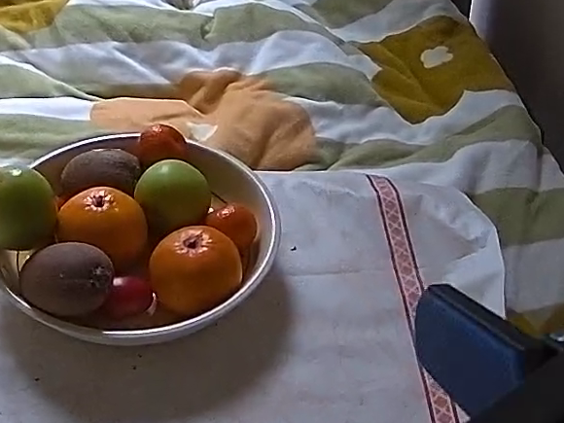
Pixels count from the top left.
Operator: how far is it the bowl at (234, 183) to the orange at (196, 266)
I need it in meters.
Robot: 0.110
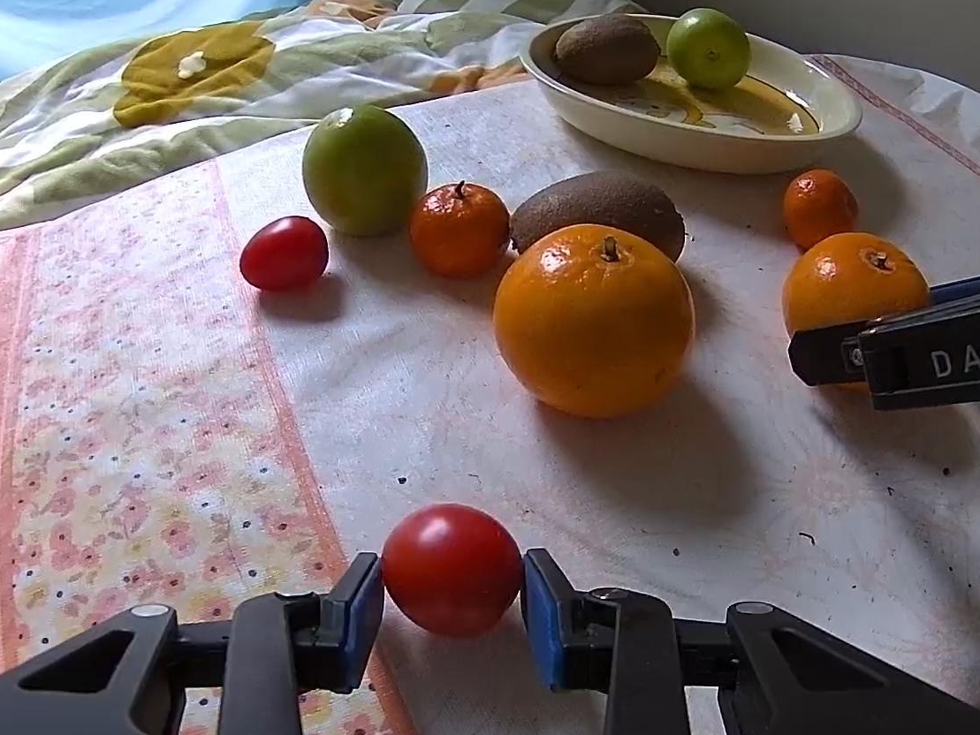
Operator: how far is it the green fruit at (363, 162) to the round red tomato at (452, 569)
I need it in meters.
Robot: 0.176
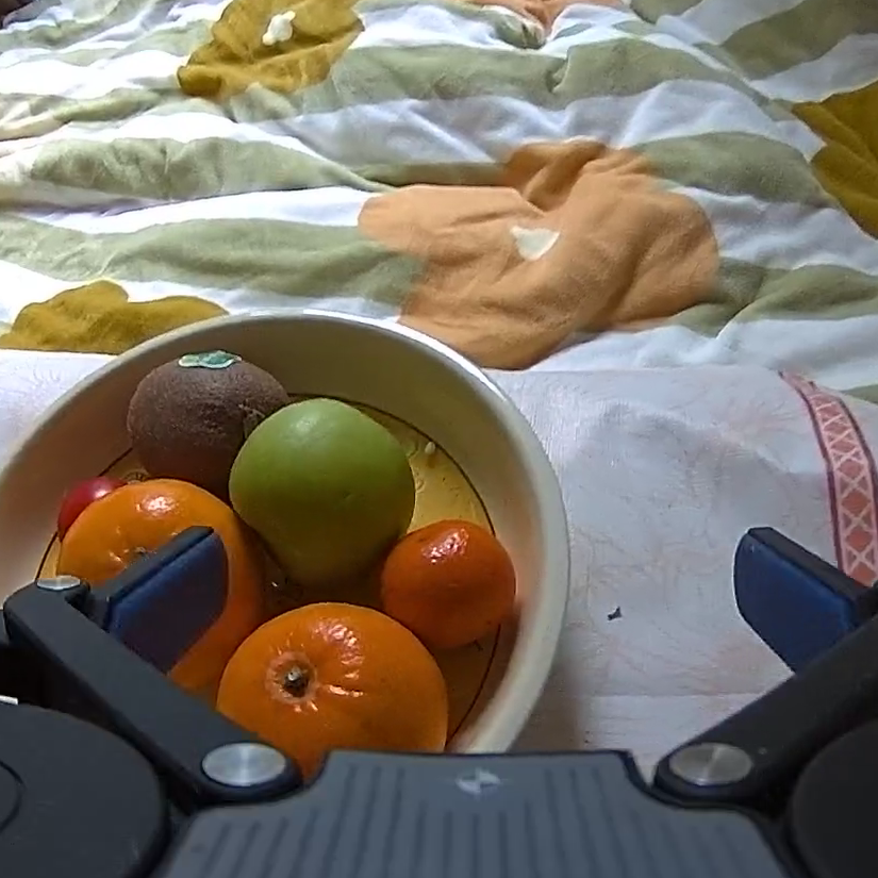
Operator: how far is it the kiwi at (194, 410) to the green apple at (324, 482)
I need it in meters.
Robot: 0.061
